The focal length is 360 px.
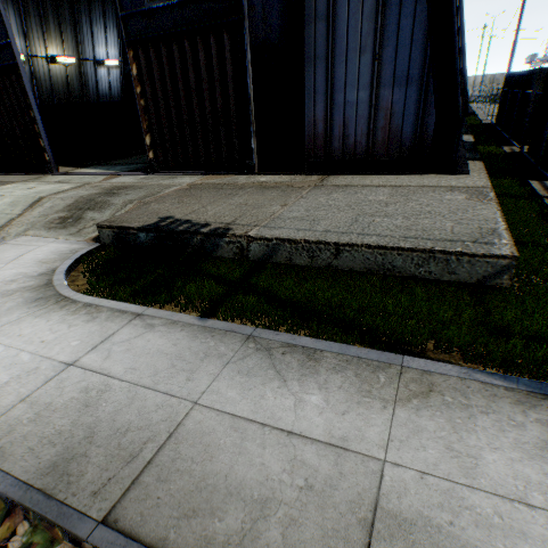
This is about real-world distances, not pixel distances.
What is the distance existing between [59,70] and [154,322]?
30.5 metres

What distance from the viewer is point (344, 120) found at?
1155 cm

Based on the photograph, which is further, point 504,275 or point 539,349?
point 504,275

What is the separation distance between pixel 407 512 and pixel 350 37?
37.8 ft

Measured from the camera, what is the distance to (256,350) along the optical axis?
447 centimetres

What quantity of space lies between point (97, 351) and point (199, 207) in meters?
5.33

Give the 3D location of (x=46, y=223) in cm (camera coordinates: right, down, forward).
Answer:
(-650, -139, 1012)

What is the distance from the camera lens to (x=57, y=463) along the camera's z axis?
119 inches

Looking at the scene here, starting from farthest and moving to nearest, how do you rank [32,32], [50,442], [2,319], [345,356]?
[32,32]
[2,319]
[345,356]
[50,442]

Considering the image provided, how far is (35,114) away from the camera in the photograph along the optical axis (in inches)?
619

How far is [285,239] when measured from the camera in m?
6.75

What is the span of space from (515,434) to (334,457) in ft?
5.24

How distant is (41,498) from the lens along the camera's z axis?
2.71 m

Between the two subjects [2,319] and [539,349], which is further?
[2,319]

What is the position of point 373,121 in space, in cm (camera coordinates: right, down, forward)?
(283, -438, 1129)

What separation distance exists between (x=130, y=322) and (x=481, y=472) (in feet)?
14.8

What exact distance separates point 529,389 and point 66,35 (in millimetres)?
34508

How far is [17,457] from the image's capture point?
3084mm

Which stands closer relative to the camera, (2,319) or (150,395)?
(150,395)

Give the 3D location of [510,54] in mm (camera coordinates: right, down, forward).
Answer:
(17087, -15787, 29311)

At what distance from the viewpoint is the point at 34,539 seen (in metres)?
2.57

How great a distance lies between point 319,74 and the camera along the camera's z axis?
11330 millimetres

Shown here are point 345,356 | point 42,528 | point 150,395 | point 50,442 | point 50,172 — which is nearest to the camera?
point 42,528
